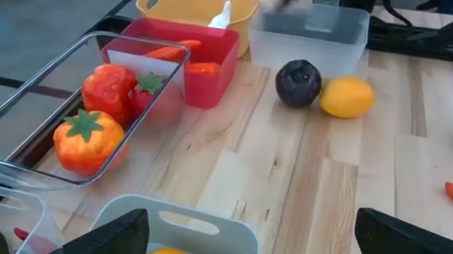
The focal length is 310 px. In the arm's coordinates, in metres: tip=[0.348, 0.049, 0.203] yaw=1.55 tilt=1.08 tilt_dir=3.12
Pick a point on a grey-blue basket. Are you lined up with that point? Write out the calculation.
Grey-blue basket: at (226, 238)
Going straight down, the gripper lands: below the picture
Error right in the picture ≈ -0.008 m
Error up in the picture ≈ 0.081 m
Picture right, in the arm's axes = (cos(yaw), sin(yaw)) = (cos(1.55), sin(1.55)) = (0.021, 1.000)
Picture up, in the arm's axes = (-sin(yaw), cos(yaw)) = (-1.000, 0.021)
Move = error right * picture right + error up * picture up = -0.008 * (0.021, 1.000) + 0.081 * (-1.000, 0.021) = (-0.081, -0.006) m
Goal = tip + move = (0.348, 0.049) + (-0.081, -0.006) = (0.267, 0.043) m
Distance to move = sqrt((-0.081)^2 + (-0.006)^2) = 0.081 m
Lined up (within 0.02 m)? 0.081 >= 0.02, so no
